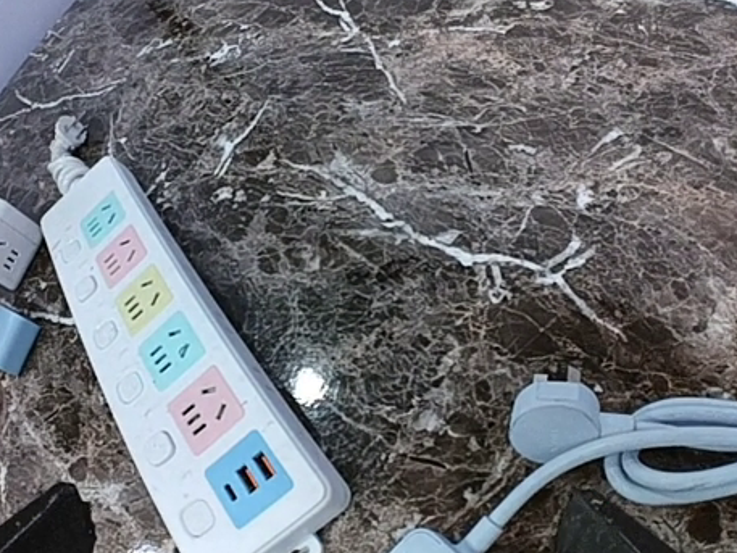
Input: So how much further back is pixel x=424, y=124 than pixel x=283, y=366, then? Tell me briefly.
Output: I'd say 0.044 m.
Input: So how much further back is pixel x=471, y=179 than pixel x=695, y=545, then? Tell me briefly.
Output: I'd say 0.114 m.
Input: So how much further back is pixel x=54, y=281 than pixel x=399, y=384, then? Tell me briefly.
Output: I'd say 0.114 m.
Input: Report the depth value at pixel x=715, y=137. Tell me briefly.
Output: It's 0.260 m away.
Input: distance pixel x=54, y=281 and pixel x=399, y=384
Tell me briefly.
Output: That's roughly 0.282 m.
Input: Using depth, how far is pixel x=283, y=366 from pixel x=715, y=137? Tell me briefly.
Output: I'd say 0.267 m.
